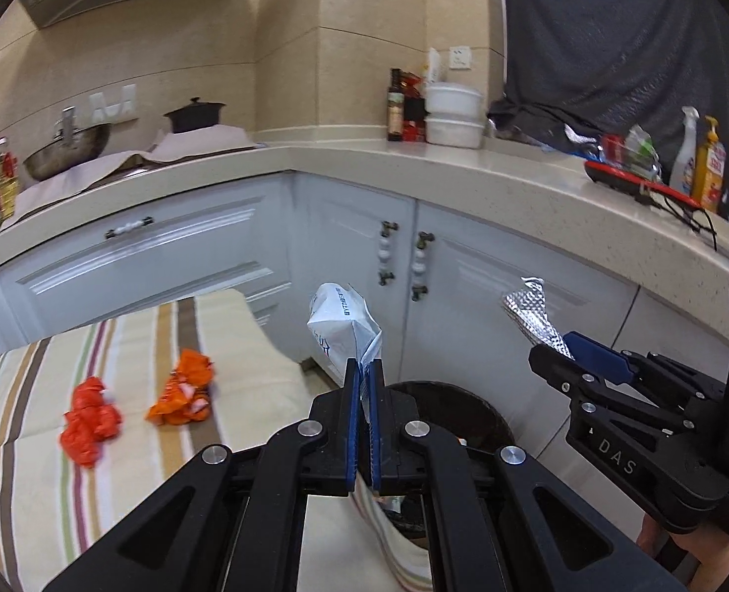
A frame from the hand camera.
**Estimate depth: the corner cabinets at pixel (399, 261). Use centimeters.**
52

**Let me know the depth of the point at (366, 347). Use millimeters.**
131

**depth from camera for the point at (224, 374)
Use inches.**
11

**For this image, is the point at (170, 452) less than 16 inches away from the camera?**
Yes

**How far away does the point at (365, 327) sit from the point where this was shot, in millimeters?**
133

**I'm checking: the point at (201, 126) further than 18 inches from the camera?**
Yes

